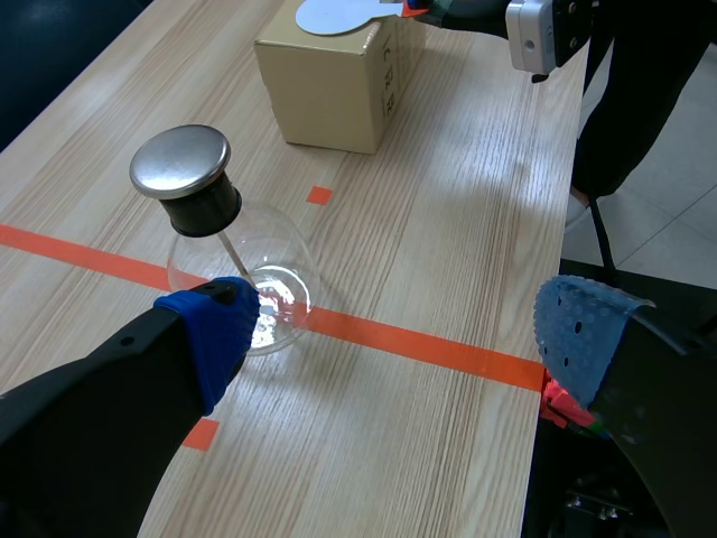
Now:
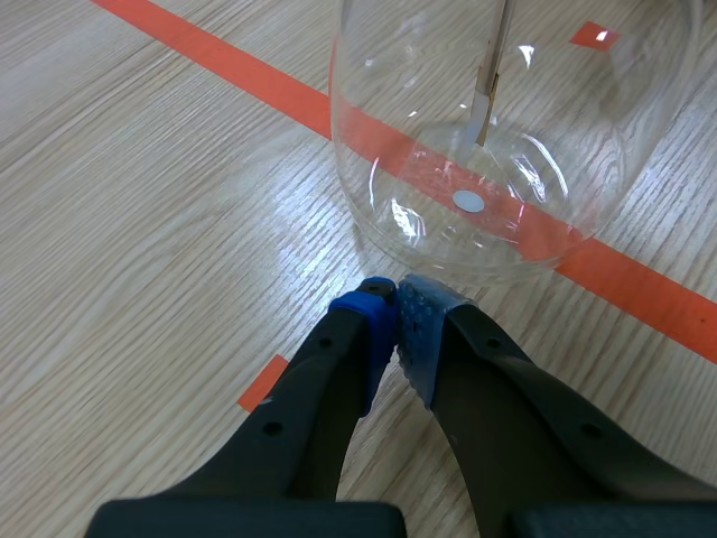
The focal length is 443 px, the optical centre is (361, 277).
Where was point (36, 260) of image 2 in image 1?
hidden
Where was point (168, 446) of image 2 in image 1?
hidden
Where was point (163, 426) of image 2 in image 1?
hidden
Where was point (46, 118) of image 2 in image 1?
[25, 336]
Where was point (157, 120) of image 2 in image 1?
[94, 316]
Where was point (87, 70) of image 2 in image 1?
[39, 297]
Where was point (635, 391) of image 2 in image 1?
[351, 372]
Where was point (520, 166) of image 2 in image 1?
[289, 283]
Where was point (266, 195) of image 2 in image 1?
hidden
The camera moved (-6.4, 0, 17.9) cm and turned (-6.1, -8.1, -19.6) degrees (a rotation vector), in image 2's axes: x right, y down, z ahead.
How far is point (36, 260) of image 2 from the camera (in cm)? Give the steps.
Match in image 1: hidden, so can't triangulate
Depth by eye ≈ 17.5 cm
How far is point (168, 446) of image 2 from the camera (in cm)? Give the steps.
Match in image 1: hidden, so can't triangulate
Depth by eye ≈ 13.7 cm
